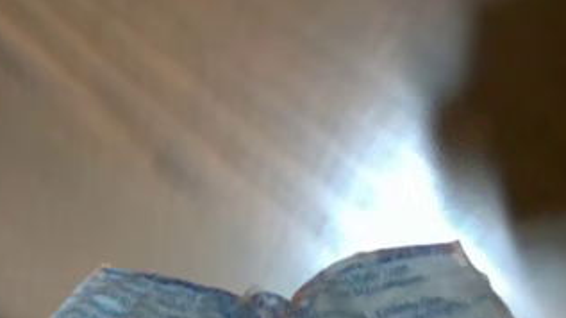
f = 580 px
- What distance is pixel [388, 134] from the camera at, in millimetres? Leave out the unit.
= 128
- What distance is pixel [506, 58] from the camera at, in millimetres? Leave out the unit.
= 110
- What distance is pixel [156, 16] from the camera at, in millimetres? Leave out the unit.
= 153
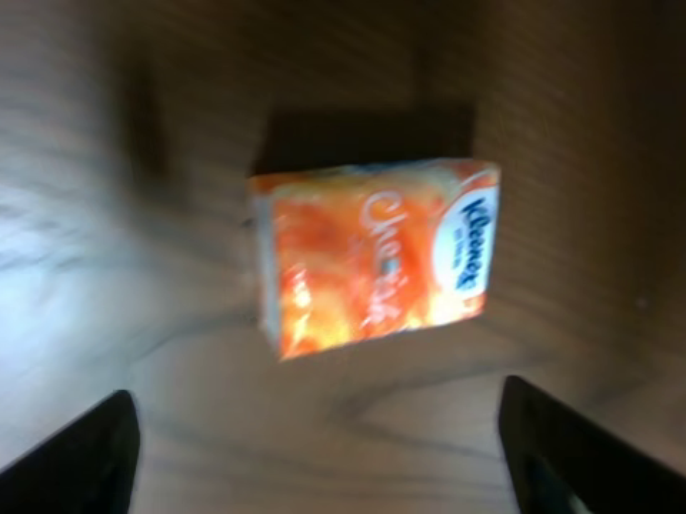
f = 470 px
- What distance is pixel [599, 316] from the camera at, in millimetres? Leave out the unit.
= 238
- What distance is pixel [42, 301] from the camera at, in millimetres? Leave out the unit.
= 131
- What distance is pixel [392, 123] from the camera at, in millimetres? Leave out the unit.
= 155
